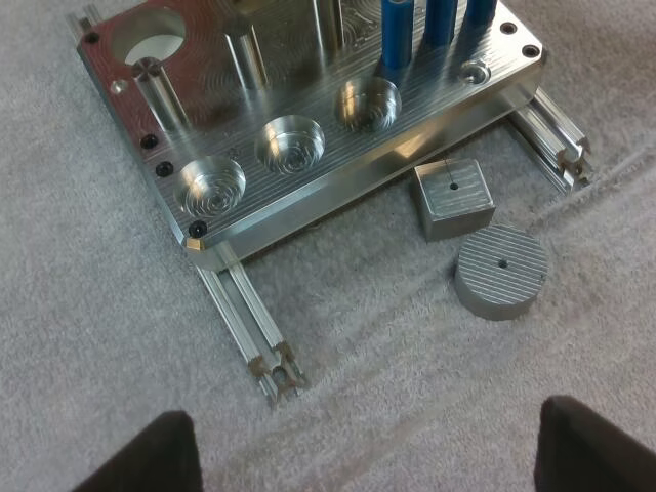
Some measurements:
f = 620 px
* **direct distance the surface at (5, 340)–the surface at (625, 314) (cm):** 37
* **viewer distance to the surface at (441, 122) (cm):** 37
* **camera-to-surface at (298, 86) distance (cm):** 38
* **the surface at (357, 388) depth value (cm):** 36
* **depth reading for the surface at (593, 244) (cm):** 38
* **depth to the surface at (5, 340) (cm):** 39
